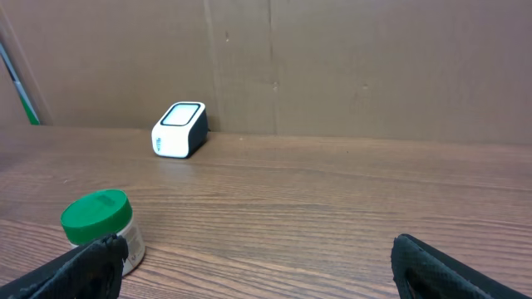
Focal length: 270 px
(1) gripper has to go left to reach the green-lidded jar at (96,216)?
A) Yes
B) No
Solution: A) Yes
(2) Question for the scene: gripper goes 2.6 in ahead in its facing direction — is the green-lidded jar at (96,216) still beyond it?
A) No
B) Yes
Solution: B) Yes
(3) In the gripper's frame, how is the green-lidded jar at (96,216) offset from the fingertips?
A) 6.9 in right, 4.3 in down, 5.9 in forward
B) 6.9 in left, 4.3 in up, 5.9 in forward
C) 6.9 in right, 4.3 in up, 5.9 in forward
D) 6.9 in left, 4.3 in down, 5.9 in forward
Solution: D) 6.9 in left, 4.3 in down, 5.9 in forward
